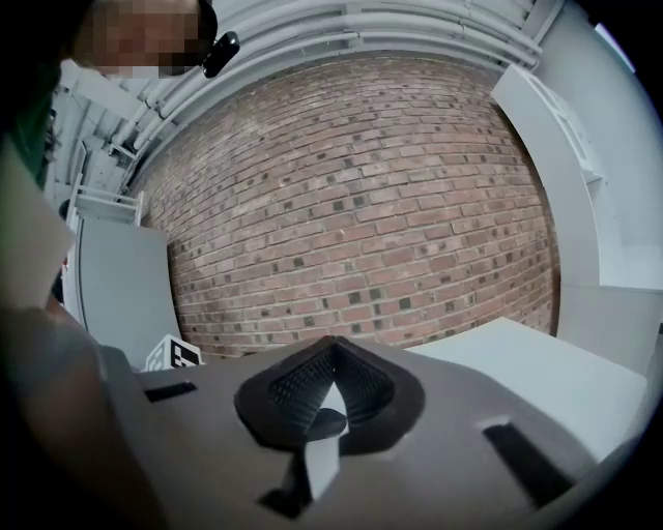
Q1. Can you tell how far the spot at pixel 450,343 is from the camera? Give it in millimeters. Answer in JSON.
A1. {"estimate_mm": 453}

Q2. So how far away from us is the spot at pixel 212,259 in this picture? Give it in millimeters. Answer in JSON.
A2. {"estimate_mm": 666}

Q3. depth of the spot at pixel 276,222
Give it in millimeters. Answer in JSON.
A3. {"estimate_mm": 615}

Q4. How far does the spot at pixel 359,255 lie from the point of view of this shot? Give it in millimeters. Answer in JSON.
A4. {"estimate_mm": 566}

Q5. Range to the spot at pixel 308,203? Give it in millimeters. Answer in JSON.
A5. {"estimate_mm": 596}

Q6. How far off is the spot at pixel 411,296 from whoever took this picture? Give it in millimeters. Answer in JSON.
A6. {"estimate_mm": 535}

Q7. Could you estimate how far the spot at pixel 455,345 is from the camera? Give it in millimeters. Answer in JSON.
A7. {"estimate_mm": 427}

